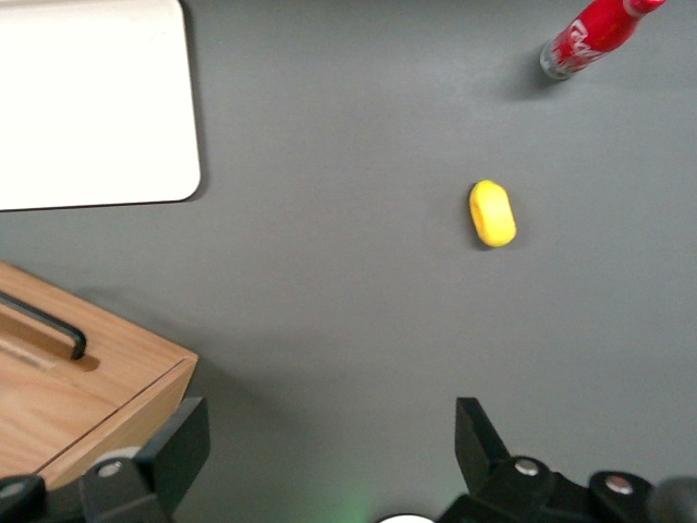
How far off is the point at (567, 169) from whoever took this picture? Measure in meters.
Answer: Approximately 0.543 m
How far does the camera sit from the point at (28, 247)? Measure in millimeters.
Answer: Approximately 587 mm
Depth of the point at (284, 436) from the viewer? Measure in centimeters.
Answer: Approximately 61.4 cm
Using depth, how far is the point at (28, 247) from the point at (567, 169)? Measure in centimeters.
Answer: Approximately 74.6 cm
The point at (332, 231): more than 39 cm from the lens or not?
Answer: Yes
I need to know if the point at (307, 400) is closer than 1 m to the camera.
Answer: Yes
